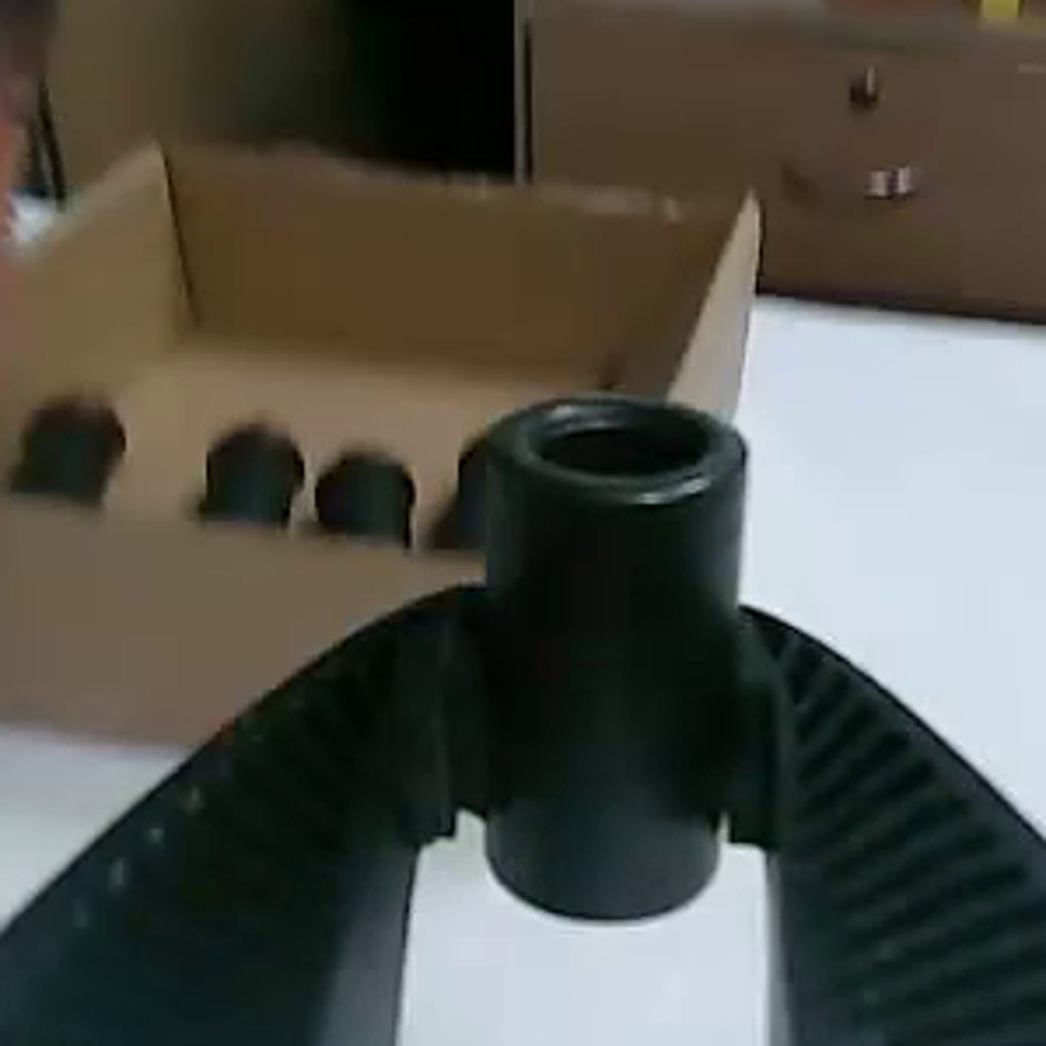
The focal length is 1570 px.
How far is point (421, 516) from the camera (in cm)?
34.9
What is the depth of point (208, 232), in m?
0.409
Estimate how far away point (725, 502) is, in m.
0.121
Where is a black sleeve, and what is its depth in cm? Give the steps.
Position in the image: (610, 624)
Edges: (604, 922), (623, 397)
Span in the image = √((623 − 604)² + (922 − 397)²) = 525 px
Actual span ≈ 4.3 cm
Distance = focal length × actual span ÷ span in the image = 1570 × 4.3 ÷ 525 = 12.9 cm
